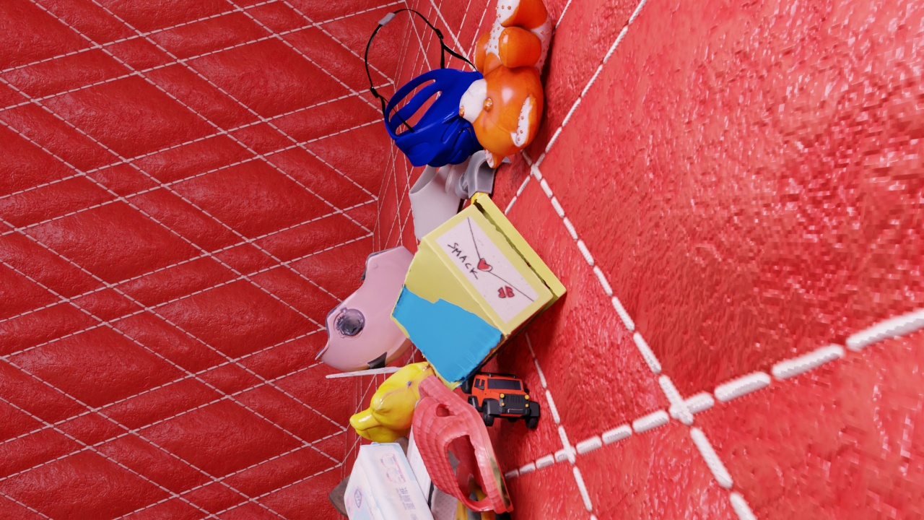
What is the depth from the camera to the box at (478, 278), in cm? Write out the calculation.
Edges: (409, 338), (526, 240)
True size parallel to the image plane ≈ 15.5 cm
Size in pixels = √((526 - 409)² + (338 - 240)²) = 153 px
Focal length ≈ 660 px
Depth = focal length · true size / size in pixels = 660 · 15.5 / 153 = 66.9 cm
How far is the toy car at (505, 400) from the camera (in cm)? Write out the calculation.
Edges: (468, 403), (538, 403)
True size parallel to the image plane ≈ 6.8 cm
Size in pixels = 538 - 468 = 70 px
Depth = focal length · true size / size in pixels = 660 · 6.8 / 70 = 64.1 cm
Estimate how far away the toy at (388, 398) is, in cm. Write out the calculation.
Edges: (430, 365), (363, 438)
True size parallel to the image plane ≈ 16.8 cm
Size in pixels = √((430 - 363)² + (438 - 365)²) = 99 px
Depth = focal length · true size / size in pixels = 660 · 16.8 / 99 = 112.0 cm
